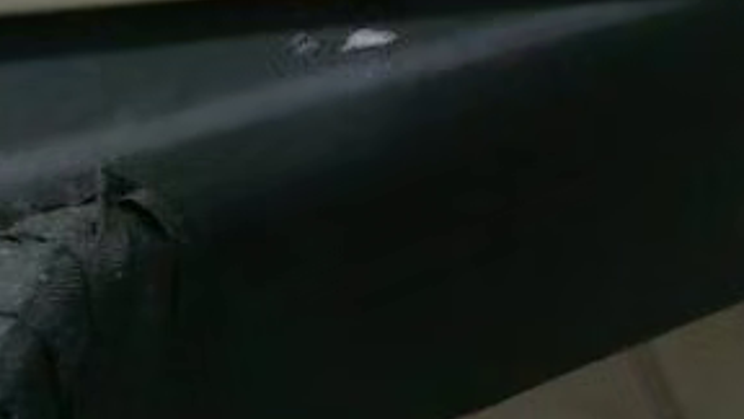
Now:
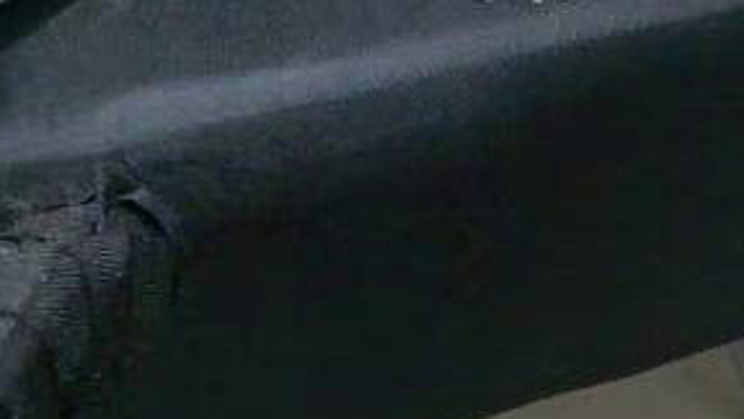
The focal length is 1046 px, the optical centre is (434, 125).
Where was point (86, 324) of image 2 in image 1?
on the gripper
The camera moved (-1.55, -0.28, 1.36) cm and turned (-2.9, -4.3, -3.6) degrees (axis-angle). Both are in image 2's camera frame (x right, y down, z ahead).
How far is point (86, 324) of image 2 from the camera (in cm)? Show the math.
Match in image 1: it moves with the camera, so can't triangulate
Depth ≈ 8.1 cm
